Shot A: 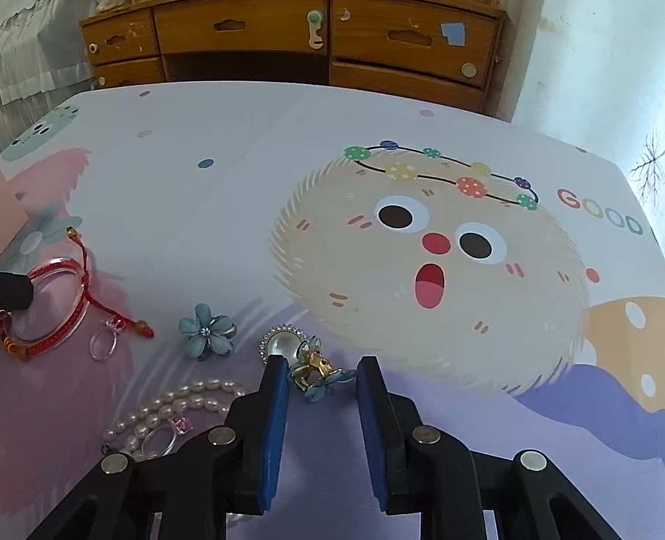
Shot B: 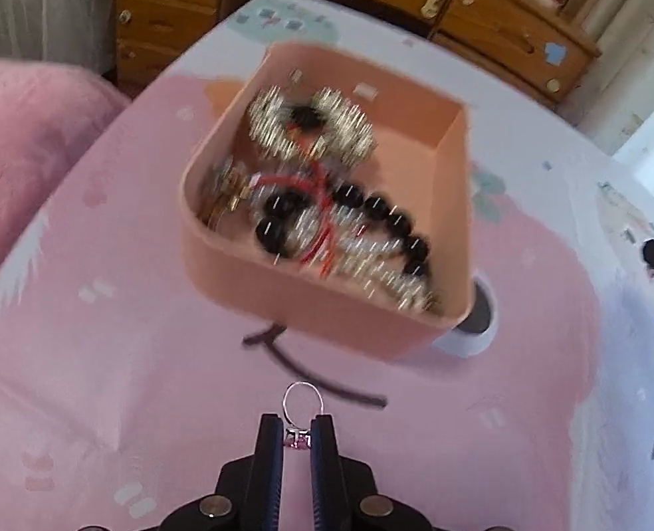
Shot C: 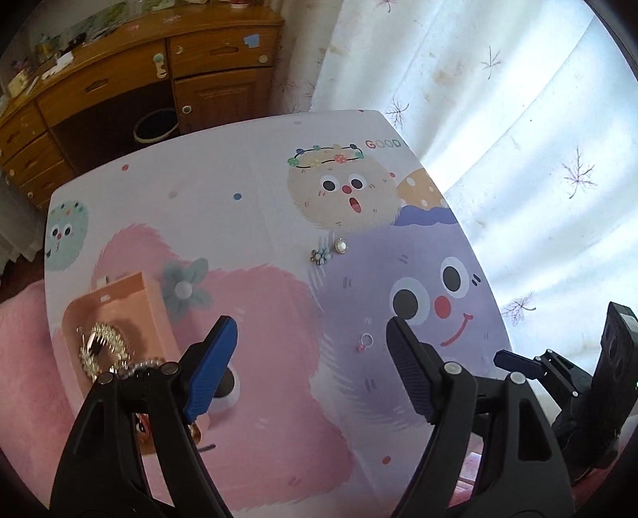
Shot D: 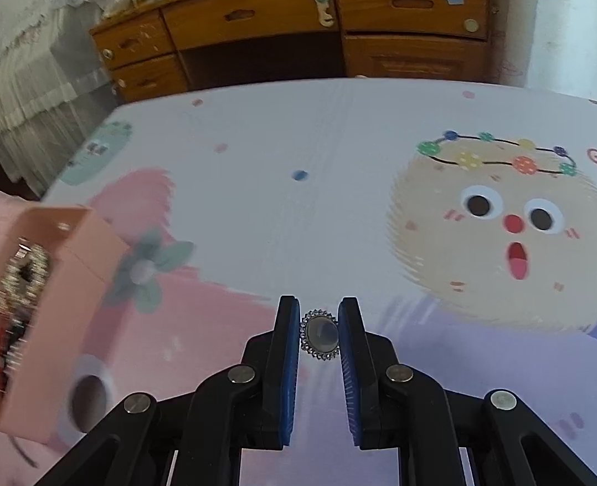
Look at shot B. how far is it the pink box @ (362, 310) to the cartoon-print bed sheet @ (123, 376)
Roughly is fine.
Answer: About 103 millimeters.
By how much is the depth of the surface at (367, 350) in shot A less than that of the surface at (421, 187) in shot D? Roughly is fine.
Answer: 80 millimeters.
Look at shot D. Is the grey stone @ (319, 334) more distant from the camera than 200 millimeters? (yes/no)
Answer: No.
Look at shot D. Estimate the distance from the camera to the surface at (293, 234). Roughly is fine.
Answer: About 220 millimeters.
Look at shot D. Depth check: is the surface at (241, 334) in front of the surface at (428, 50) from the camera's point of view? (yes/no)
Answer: Yes.
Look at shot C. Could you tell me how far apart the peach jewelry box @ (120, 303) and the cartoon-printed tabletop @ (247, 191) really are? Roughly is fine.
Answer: About 220 millimeters.
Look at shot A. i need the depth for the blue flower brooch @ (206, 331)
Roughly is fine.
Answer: About 130 millimeters.
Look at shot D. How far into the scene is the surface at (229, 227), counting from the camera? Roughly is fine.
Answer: About 237 millimeters.
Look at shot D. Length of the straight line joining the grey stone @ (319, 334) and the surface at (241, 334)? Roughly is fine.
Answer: About 77 millimeters.
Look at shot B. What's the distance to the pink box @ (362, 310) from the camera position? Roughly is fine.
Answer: About 157 millimeters.
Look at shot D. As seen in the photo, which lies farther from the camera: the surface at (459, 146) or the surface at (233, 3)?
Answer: The surface at (233, 3).
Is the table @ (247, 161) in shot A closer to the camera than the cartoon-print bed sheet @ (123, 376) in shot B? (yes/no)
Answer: No.
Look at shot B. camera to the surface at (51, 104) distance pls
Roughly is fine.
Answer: About 398 millimeters.
